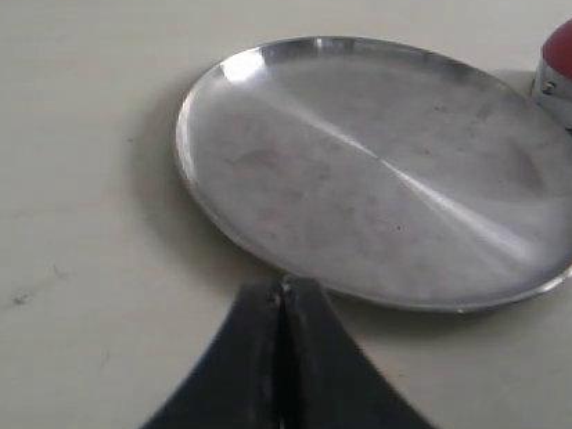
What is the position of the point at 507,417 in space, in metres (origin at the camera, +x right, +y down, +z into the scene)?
(0.096, 0.087, 0.309)

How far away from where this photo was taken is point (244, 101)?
455 millimetres

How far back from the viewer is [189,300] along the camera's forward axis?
331 mm

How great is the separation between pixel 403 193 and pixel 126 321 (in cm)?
18.0

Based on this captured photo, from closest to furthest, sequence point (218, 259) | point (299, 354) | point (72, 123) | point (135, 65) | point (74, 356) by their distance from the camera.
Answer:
point (299, 354)
point (74, 356)
point (218, 259)
point (72, 123)
point (135, 65)

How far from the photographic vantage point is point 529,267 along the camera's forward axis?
369mm

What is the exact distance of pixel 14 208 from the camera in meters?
0.362

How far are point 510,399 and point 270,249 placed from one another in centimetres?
13.1

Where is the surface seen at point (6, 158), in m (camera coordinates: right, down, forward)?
(-0.161, -0.032, 0.390)

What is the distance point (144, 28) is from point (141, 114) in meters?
0.117

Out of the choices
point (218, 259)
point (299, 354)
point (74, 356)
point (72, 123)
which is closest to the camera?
point (299, 354)

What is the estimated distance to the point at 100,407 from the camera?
28.7 centimetres

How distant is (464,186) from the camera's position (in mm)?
419

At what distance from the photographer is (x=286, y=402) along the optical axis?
103 mm

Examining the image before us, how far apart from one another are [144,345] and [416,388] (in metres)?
0.122

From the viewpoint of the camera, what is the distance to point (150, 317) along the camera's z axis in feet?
1.056

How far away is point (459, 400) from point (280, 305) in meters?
0.230

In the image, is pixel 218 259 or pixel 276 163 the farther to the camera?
pixel 276 163

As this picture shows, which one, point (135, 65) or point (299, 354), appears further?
point (135, 65)

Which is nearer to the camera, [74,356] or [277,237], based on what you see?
[74,356]

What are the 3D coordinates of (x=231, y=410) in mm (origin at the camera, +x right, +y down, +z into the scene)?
(-6, 22, 79)

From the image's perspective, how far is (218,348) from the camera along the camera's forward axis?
9.3cm

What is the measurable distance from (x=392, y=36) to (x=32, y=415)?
0.405 m
